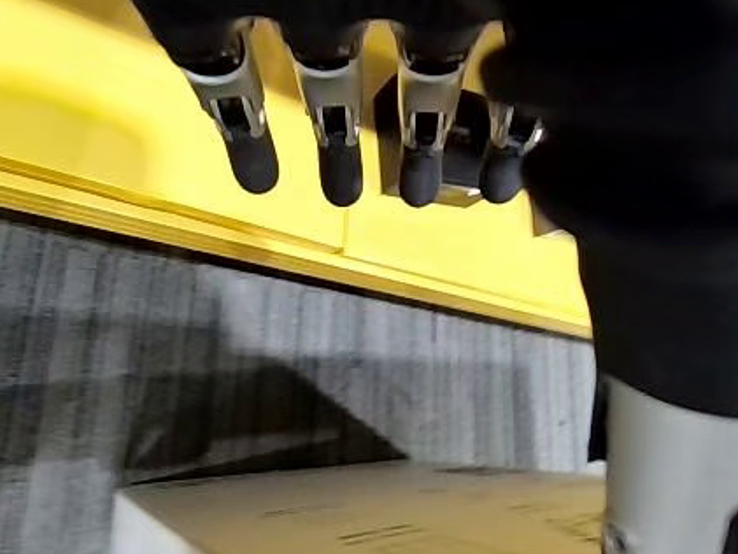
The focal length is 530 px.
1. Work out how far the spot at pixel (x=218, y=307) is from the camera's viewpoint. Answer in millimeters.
~575 millimeters
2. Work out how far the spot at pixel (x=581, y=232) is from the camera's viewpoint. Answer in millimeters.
~67 millimeters
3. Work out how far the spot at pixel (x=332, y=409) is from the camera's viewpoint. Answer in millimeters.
~597 millimeters
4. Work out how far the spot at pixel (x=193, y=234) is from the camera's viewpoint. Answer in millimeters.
~395 millimeters
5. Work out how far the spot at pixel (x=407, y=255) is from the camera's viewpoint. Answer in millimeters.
~457 millimeters
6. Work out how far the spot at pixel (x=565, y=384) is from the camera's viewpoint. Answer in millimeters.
~759 millimeters
